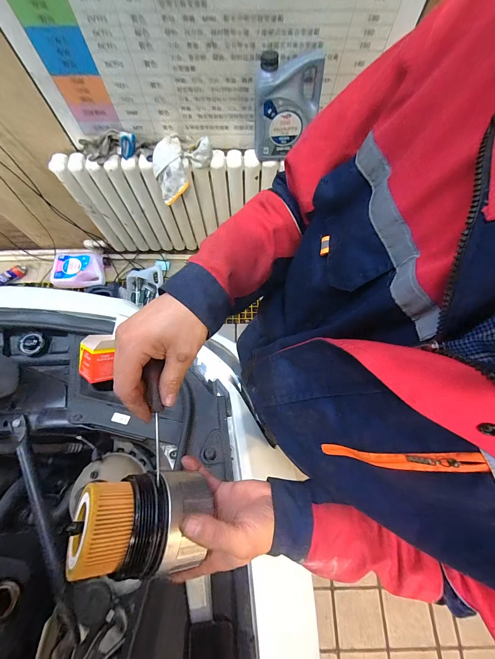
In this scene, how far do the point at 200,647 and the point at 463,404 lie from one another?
2.146 feet

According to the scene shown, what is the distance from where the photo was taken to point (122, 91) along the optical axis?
939 mm

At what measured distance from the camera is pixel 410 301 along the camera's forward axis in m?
0.192

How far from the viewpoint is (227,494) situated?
338 mm

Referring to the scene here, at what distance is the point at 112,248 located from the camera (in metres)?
1.634

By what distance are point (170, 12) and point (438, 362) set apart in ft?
3.648

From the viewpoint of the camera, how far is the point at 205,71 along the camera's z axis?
865mm

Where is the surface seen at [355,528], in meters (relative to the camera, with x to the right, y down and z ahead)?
(0.122, 0.225, 0.309)

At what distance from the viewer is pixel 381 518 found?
0.265 meters

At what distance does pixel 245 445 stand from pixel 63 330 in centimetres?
58.9

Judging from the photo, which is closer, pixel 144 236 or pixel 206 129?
pixel 206 129

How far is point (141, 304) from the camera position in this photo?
5.321 feet

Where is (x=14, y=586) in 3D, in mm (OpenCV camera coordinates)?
(-479, 529, 563)

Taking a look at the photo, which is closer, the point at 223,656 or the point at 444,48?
the point at 444,48

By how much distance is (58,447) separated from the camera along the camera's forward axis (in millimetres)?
736

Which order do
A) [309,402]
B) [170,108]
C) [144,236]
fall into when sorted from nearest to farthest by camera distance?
1. [309,402]
2. [170,108]
3. [144,236]

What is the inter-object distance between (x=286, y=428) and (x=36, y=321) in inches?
30.22

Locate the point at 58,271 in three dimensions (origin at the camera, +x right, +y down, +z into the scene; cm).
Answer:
(-112.5, -34.4, 162.8)

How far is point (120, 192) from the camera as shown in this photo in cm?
120.7

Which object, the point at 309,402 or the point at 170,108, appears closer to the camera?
the point at 309,402

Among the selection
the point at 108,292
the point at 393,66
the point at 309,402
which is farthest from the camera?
the point at 108,292

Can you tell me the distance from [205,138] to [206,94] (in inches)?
5.14

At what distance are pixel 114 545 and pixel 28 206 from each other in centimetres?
172.2
